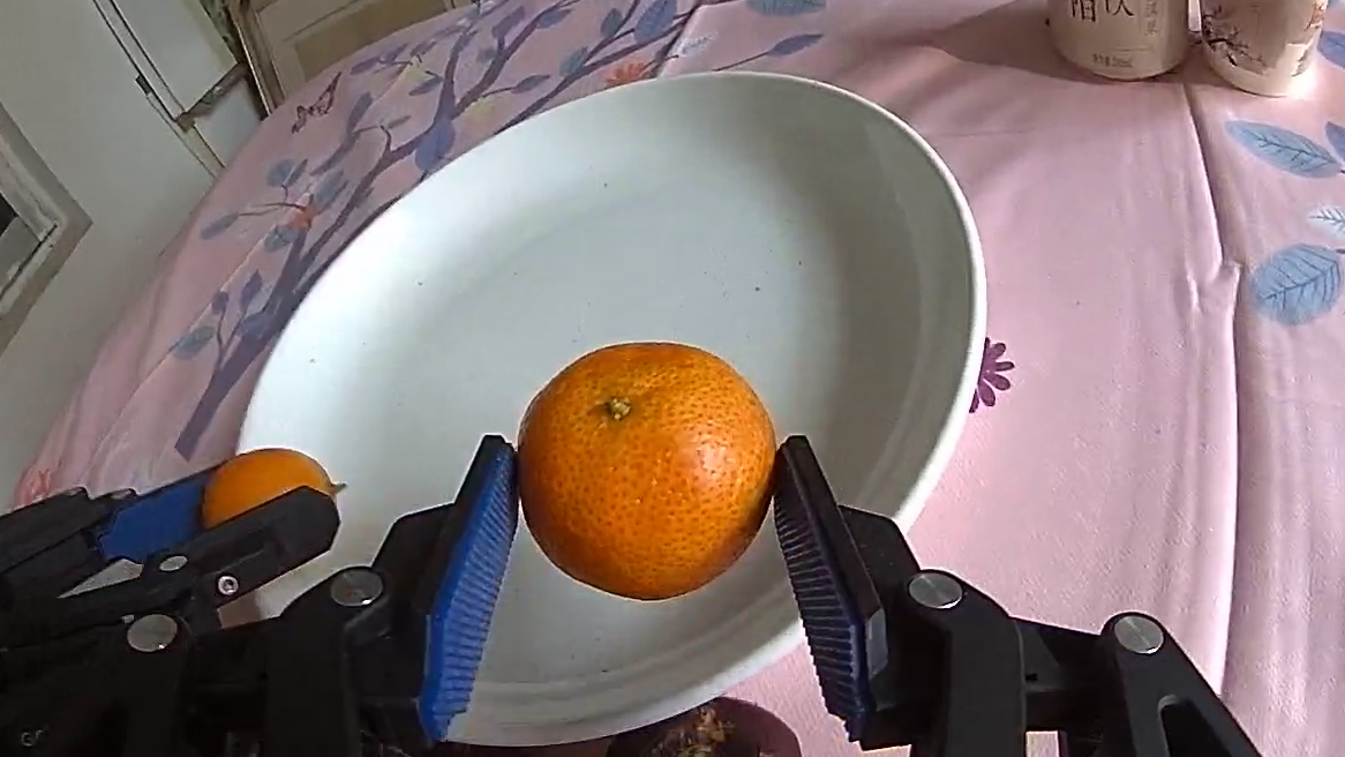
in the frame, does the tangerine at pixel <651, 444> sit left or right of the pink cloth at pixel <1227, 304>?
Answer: left
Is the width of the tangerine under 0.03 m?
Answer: no
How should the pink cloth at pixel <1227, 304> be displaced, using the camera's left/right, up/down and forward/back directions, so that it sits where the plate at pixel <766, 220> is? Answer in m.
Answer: left: 0.125; up: 0.027; forward: 0.094
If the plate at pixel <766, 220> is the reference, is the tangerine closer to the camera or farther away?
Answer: closer
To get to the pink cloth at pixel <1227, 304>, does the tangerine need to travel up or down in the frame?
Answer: up
